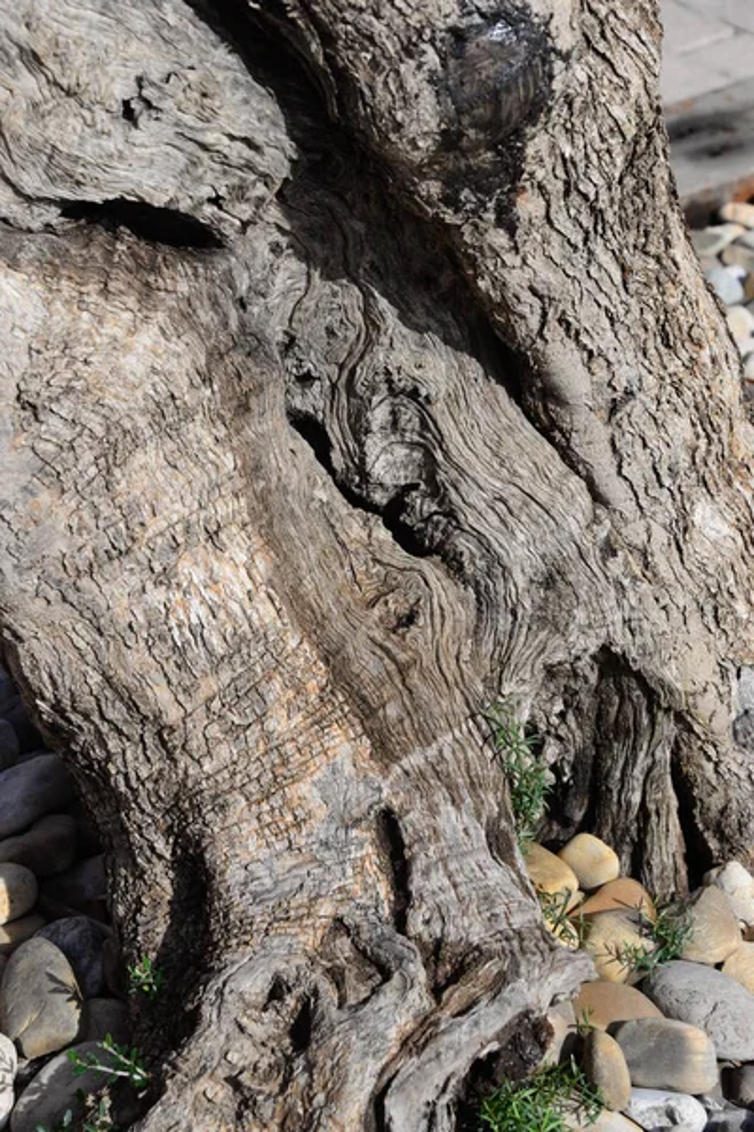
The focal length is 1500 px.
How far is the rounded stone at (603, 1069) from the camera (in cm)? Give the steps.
Opposite edges: (591, 1028), (621, 1112)
Real size ≈ 16.5 cm
Size in pixels = √((621 - 591)² + (1112 - 1028)²) = 89 px
Depth = focal length · real size / size in pixels = 1500 · 16.5 / 89 = 278.1 cm
